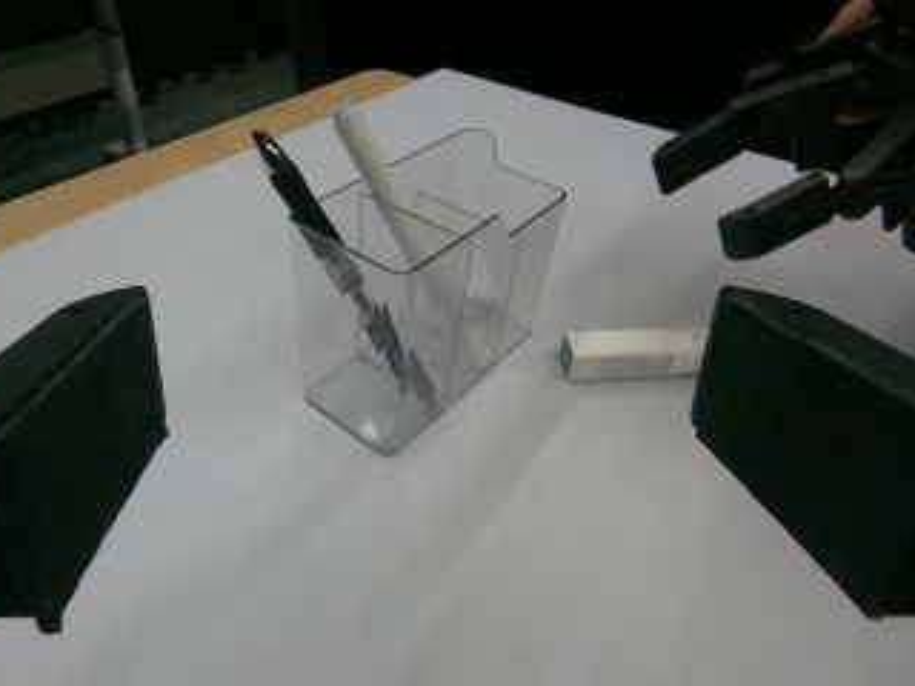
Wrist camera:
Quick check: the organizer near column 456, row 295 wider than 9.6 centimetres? yes
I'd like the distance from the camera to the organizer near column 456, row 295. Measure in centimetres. 25.2 centimetres
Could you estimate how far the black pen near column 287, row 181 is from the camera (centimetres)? 23.2 centimetres
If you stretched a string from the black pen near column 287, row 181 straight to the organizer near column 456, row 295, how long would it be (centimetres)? 8.0 centimetres
